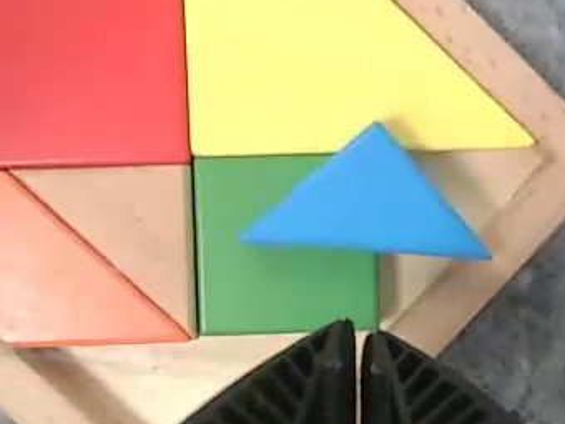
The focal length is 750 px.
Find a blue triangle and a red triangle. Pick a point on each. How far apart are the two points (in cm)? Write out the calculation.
Blue triangle: at (364, 203), depth: about 14.2 cm
Red triangle: at (50, 49), depth: about 14.8 cm
Offset across the image: about 6.8 cm
Depth offset = 14.8 - 14.2 = 0.6 cm
Total distance = sqrt(offset across the image^2 + depth offset^2) = sqrt(6.8^2 + 0.6^2) = 6.8 cm
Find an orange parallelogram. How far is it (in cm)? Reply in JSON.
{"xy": [0, 255], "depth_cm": 15.0}
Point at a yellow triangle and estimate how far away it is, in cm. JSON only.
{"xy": [308, 14], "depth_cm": 15.0}
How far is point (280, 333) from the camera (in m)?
0.15
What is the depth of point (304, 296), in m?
0.15
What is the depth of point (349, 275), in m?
0.15
